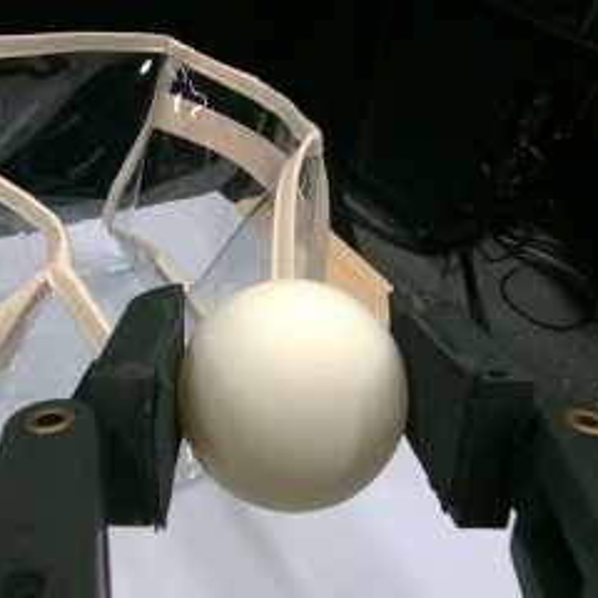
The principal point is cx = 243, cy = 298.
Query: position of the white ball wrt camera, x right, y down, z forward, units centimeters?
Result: 0.8, 1.5, 8.4
